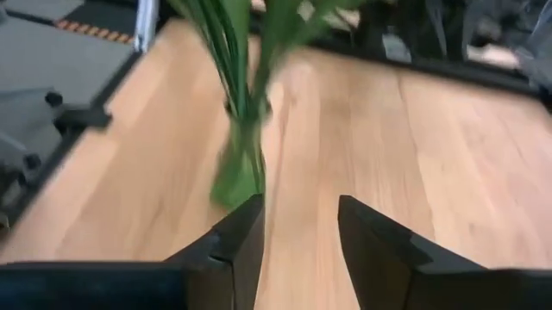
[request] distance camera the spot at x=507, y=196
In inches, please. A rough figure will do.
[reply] It's roughly 15 inches from the lens.
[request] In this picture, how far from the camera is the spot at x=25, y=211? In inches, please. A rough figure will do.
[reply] I'd say 10 inches.
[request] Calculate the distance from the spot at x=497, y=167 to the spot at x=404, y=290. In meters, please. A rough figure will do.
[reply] Roughly 0.46 meters.
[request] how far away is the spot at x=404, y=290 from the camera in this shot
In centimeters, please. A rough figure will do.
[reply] I'd say 6 centimeters.
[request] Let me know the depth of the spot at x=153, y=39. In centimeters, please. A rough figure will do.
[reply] Around 46 centimeters.
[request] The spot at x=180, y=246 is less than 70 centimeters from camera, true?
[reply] Yes.
